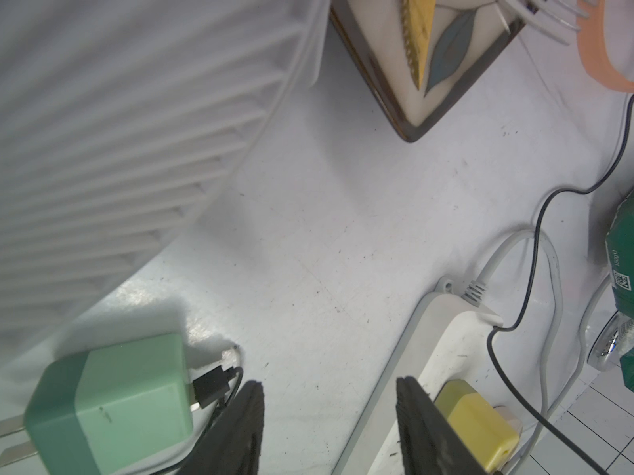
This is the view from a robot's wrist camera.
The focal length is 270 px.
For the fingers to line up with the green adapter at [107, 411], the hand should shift 7 centimeters left.
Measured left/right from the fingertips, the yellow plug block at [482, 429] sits 12 centimeters right.
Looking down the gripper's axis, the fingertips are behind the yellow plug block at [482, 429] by 5 centimeters.
